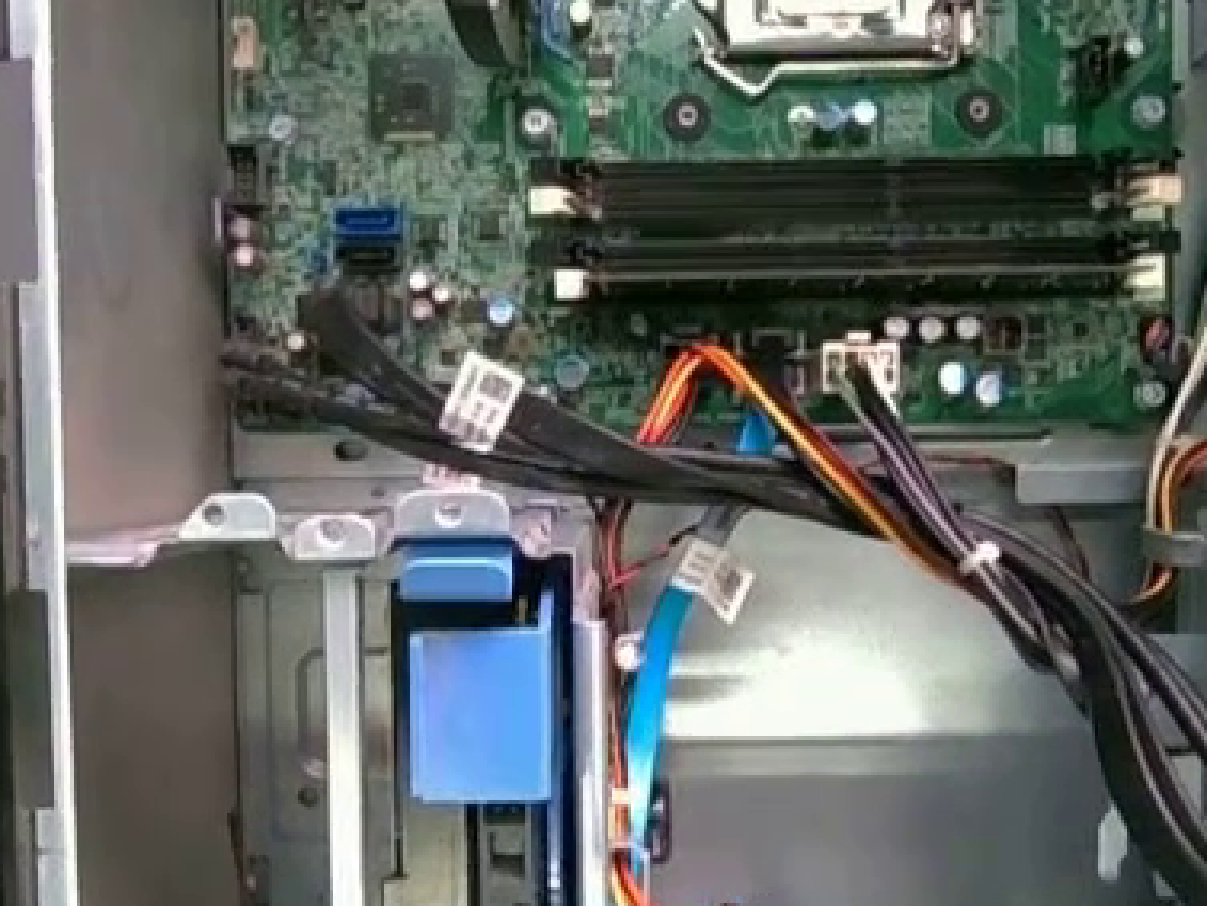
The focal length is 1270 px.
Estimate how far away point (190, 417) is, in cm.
30.3
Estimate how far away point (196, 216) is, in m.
0.31
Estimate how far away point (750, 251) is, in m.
0.32
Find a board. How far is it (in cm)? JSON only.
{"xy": [356, 104], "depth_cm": 32.9}
